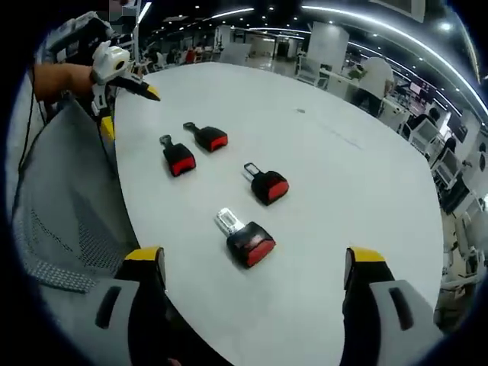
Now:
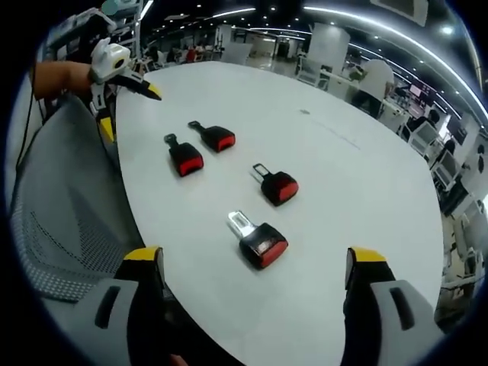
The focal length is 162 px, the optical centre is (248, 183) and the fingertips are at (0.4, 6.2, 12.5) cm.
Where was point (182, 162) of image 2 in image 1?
[175, 163]
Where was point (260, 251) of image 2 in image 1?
[246, 250]
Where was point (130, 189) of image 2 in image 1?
[126, 190]
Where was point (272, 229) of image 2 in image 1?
[259, 227]
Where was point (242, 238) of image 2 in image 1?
[230, 236]
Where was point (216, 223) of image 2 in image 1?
[205, 221]
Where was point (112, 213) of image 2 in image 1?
[109, 213]
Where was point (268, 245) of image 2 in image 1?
[254, 244]
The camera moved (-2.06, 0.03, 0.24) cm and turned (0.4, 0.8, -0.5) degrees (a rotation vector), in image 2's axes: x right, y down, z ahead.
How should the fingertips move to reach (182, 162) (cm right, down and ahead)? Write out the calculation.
Same point in image 1: (175, 163)
Lens distortion: too large to triangulate
Depth by eye ≈ 26.9 cm
Right of the camera ≈ -11.7 cm
Down from the camera ≈ -3.7 cm
Offset = (right, down, depth) - fingertips = (-11.7, -3.7, 26.9) - (0.4, 6.2, 12.5) = (-12.1, -9.9, 14.4) cm
Between the fingers? no
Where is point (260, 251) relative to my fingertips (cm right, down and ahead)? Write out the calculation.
Same point in image 1: (246, 250)
Lens distortion: small
Corrected for the turn = (246, 250) rotated by (-0.4, -0.8, 0.5) degrees = (243, 251)
Disparity in x = 243 - 260 = -17 px
Pixels from centre = 243 - 248 = -5 px
Depth = (focal length * move right - pixels from centre * move ahead) / disparity = (162 * (-2.06) - (-5) * 0.24) / (-17) = (-333.72 - (-1.2)) / (-17) = -332.52 / (-17) = 19.6 cm
Right of the camera ≈ 1.5 cm
Down from the camera ≈ 8.8 cm
Offset = (right, down, depth) - fingertips = (1.5, 8.8, 19.6) - (0.4, 6.2, 12.5) = (1.1, 2.6, 7.1) cm
Between the fingers? no
